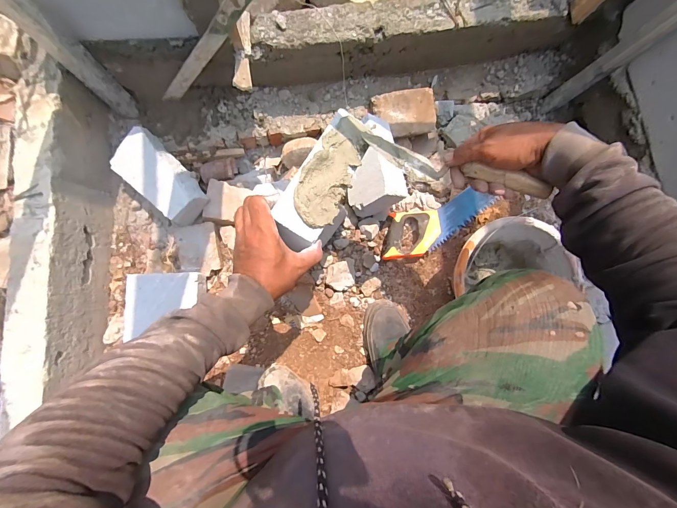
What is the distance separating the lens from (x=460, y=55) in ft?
2.556

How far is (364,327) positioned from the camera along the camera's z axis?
0.756 meters

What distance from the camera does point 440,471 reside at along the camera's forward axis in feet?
0.809

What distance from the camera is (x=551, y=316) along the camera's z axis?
304mm

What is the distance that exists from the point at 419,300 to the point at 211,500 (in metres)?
0.582

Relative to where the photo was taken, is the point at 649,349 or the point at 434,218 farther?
the point at 434,218

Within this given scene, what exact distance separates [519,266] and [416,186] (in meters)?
0.317

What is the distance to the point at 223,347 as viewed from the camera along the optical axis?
1.175 feet

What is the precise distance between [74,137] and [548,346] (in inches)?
34.11

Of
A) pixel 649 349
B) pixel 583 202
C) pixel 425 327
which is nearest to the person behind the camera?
pixel 649 349

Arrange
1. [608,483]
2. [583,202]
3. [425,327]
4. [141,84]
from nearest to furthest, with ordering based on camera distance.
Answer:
[608,483] → [583,202] → [425,327] → [141,84]

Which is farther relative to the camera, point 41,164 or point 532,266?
point 532,266

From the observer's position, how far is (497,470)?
22.3 centimetres

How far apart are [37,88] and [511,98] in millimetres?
1075

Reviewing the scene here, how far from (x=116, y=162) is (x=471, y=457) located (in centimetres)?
81.2

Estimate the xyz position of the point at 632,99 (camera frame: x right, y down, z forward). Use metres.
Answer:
(0.659, -0.345, 0.711)

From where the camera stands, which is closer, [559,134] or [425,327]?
[559,134]

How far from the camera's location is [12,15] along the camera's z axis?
0.460m

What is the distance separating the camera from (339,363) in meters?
0.758

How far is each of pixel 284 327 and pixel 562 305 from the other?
58.7 centimetres

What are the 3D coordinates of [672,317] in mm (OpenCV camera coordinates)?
(312, 59, 297)

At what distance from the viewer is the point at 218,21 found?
0.508m

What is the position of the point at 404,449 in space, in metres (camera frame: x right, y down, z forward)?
(0.058, 0.172, 0.279)
